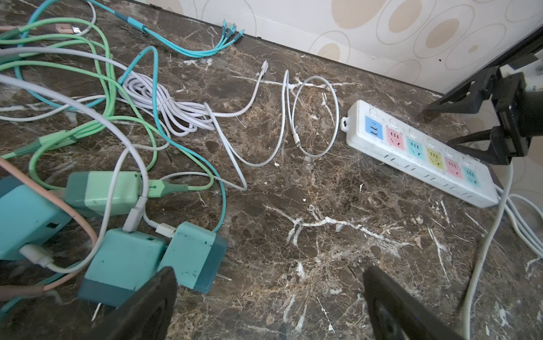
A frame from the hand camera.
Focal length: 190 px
1. How far is it from the mint green charger at pixel (101, 191) over to pixel (377, 115)? Give it in cm.
37.3 cm
2. Which would the camera see as farther away: pixel (345, 224) or the mint green charger at pixel (101, 191)?
pixel (345, 224)
3. For the teal two-pronged charger plug at pixel (194, 258) and pixel (404, 148), which is farther from the camera?
pixel (404, 148)
4. what depth is pixel (239, 151) at
Give it in cm.
24.5 cm
5. How far from the camera would you say pixel (377, 115) is? Give it in cm.
32.1 cm
6. Estimate how far pixel (239, 151) lies from the teal two-pronged charger plug at pixel (194, 258) in the physical scene. Give it in cm.
12.9 cm
